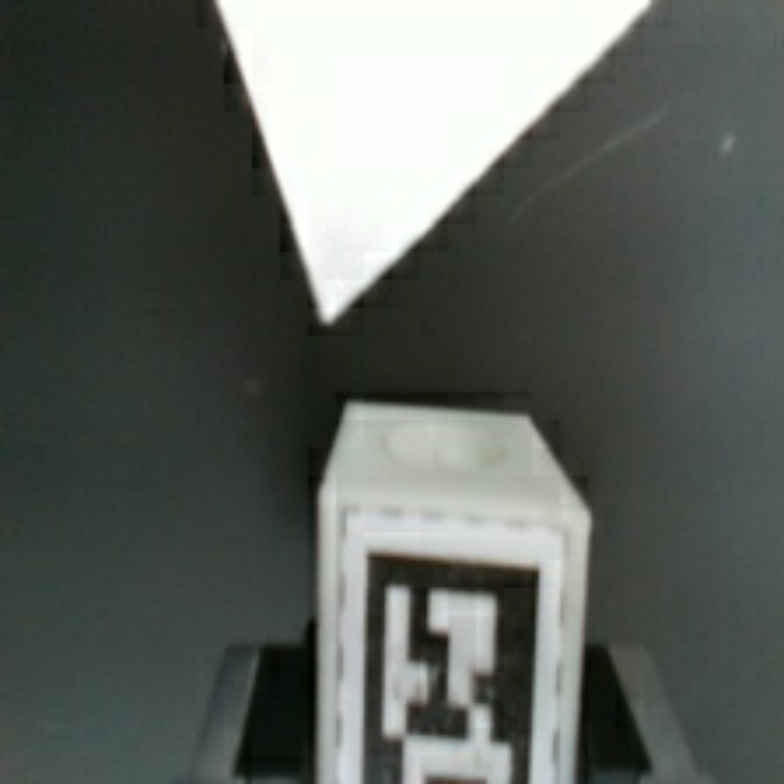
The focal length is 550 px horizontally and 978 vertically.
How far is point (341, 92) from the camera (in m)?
0.088
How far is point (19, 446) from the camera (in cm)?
9.6
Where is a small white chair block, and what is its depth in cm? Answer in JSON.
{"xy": [453, 544], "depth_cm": 6.3}
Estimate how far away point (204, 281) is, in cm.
9.2
